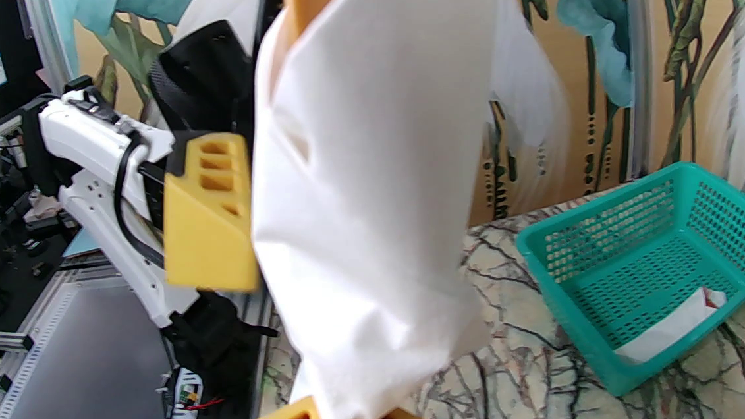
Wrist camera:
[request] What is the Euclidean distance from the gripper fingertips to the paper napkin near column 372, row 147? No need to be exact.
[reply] 6 cm.
